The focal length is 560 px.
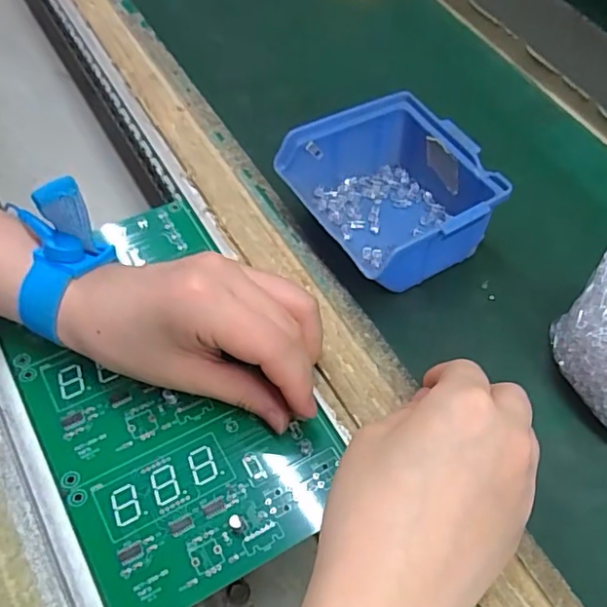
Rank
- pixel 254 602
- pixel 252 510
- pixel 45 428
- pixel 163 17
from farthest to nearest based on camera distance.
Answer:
pixel 163 17 > pixel 254 602 > pixel 45 428 > pixel 252 510

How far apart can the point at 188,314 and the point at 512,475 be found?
146 mm

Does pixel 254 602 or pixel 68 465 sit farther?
pixel 254 602

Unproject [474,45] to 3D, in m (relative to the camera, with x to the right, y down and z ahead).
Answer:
(0.142, -0.206, 0.485)

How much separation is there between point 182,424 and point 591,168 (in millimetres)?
320

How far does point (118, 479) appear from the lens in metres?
0.273

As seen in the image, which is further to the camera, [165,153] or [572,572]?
[165,153]

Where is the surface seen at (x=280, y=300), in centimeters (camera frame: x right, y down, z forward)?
(-1.0, 0.0, 27.3)

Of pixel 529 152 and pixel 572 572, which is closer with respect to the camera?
pixel 572 572

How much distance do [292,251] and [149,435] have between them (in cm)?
13.0

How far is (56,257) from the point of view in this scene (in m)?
0.283

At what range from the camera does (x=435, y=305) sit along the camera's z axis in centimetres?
32.1

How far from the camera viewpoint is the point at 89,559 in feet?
0.819

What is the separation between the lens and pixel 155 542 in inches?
9.98

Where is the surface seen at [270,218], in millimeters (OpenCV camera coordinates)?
(-18, -48, 357)

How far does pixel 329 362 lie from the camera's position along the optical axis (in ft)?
0.972

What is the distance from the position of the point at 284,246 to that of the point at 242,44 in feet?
0.675

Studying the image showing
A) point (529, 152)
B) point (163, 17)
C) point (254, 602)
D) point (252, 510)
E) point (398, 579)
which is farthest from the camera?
point (163, 17)

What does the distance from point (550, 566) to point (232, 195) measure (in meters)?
0.277

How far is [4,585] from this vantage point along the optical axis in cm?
23.7

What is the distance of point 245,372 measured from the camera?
0.275 m

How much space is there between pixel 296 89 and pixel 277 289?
22.7 cm

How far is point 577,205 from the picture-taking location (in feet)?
1.205
